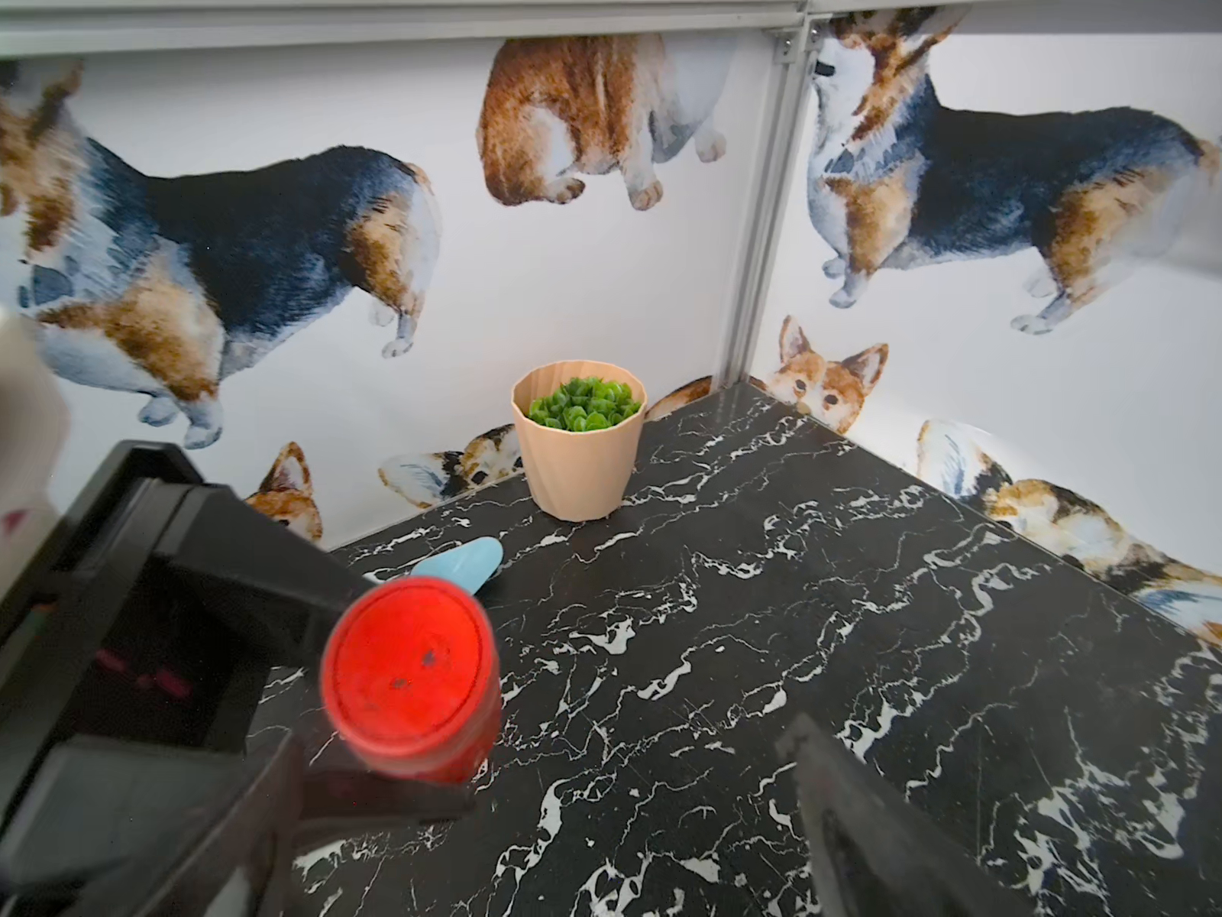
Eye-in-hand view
open gripper how much for the red paint jar? No need to be exact.
3 cm
Depth of the light blue plastic scoop from the viewer? No need to be exact.
48 cm
Depth reading at the red paint jar? No need to be exact.
9 cm
